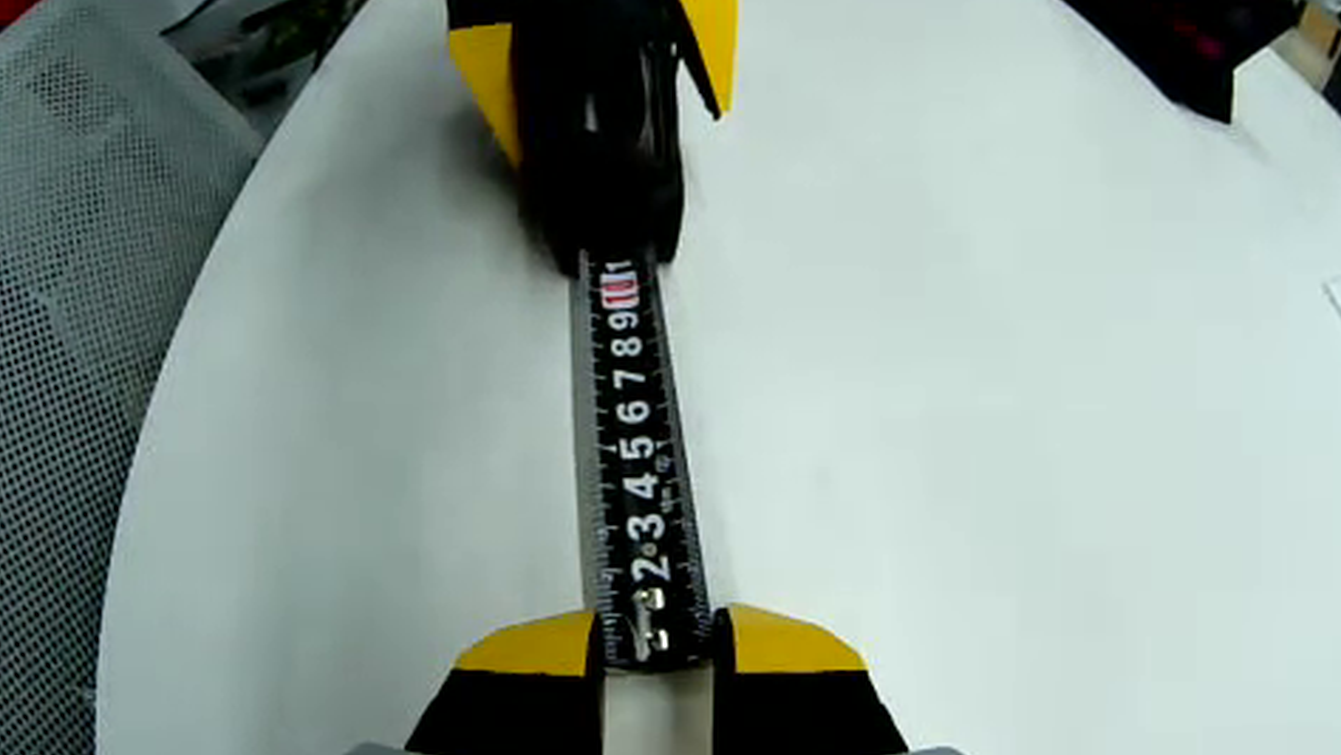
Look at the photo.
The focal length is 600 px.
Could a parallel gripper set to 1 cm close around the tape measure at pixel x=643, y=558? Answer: No
